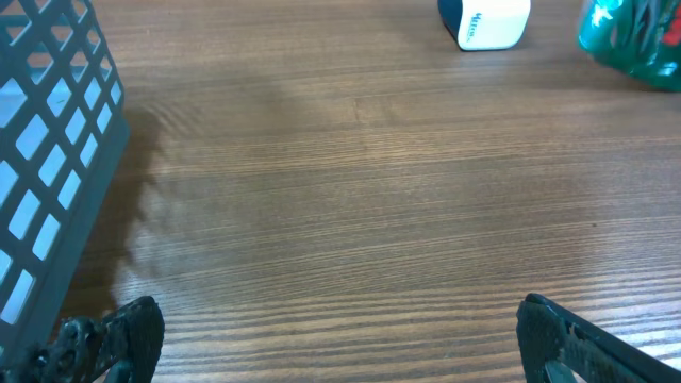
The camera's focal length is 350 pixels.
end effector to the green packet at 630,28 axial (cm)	31.9
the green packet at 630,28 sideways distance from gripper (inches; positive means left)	-11.7
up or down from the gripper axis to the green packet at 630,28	up
